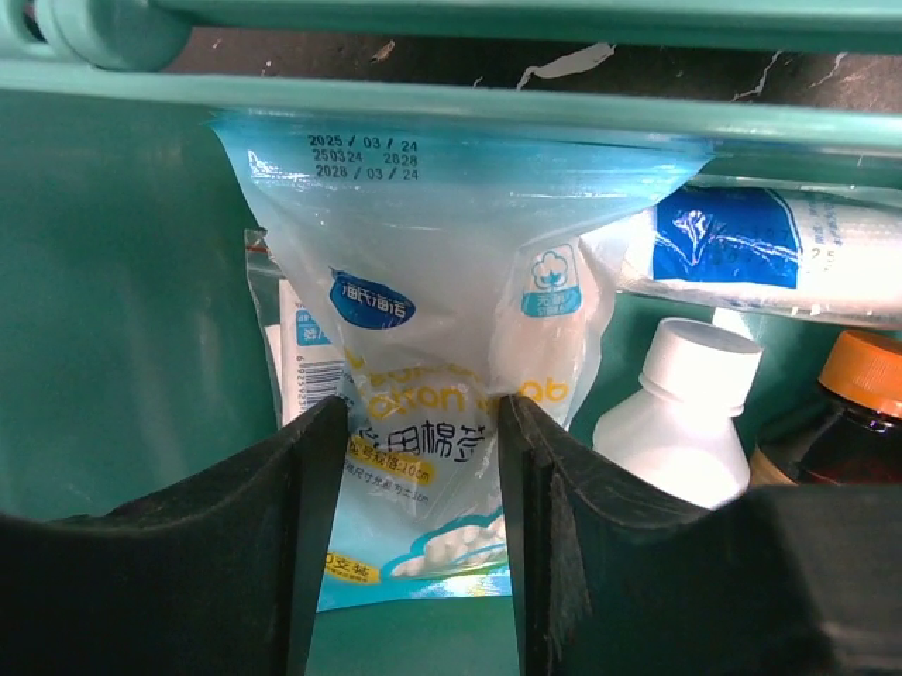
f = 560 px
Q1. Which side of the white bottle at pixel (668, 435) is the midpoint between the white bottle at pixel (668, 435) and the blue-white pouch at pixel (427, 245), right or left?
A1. Left

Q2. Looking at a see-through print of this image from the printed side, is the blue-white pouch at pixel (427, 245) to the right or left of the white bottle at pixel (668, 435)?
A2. Left

